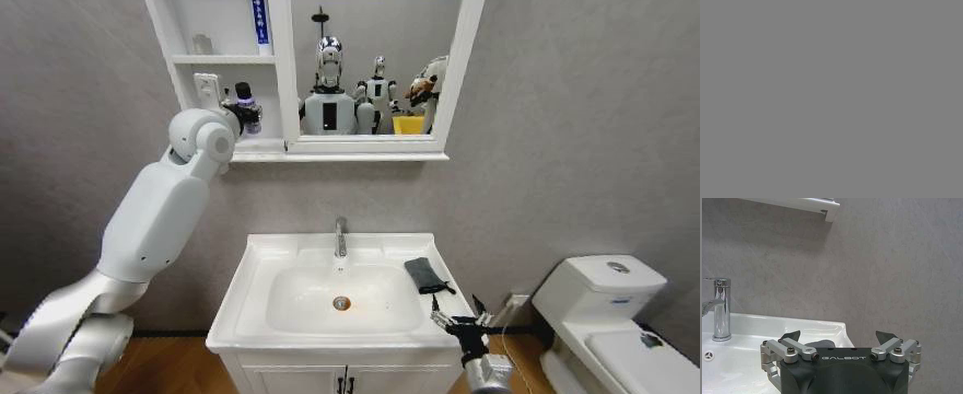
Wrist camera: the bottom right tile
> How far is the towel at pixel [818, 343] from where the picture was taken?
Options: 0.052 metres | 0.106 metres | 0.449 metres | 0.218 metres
0.449 metres
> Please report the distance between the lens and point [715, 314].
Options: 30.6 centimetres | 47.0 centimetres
47.0 centimetres
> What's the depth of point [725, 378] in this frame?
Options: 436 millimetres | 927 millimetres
436 millimetres
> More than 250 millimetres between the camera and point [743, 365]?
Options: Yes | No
Yes
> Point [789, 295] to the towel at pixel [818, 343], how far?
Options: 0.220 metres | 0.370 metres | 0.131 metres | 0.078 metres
0.220 metres
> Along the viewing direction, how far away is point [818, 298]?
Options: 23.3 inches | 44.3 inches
23.3 inches
